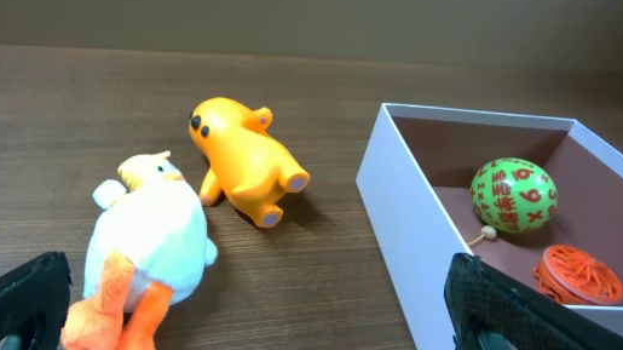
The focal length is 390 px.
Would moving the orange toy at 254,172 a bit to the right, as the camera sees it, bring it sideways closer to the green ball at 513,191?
yes
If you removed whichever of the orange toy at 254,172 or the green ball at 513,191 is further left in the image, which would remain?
the green ball
